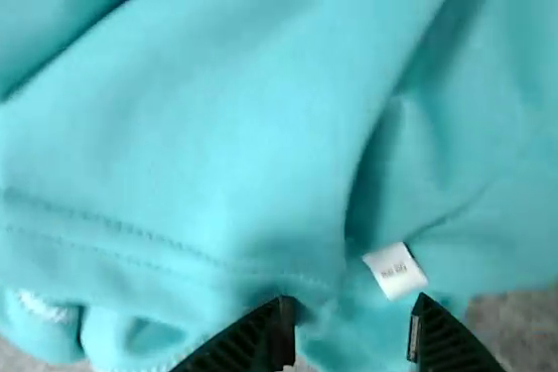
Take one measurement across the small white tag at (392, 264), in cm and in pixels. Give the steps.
Actual size ≈ 1.5 cm
Endpoints: (383, 249), (409, 292)
Size in pixels = √((409 − 383)² + (292 − 249)²) = 50 px
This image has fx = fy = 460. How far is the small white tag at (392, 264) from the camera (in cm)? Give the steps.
Depth = focal length × actual size / size in pixels = 460 × 1.5 / 50 = 13.8 cm
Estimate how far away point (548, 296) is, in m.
0.144
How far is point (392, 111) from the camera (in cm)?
12.0
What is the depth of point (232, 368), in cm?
10.0
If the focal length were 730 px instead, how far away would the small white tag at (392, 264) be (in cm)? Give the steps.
Depth = focal length × actual size / size in pixels = 730 × 1.5 / 50 = 21.9 cm
